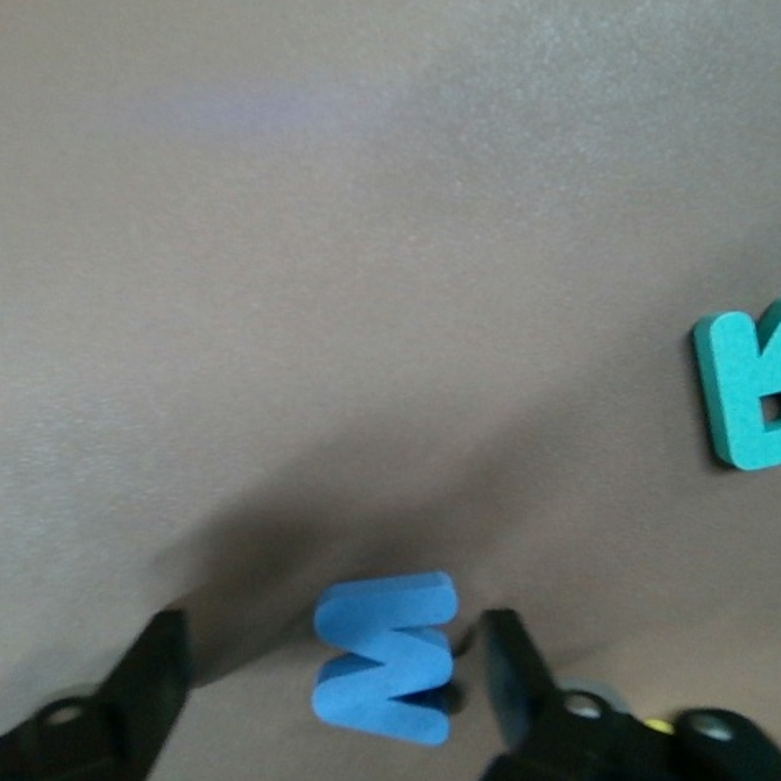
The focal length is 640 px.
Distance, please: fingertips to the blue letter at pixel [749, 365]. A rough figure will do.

0.11 metres

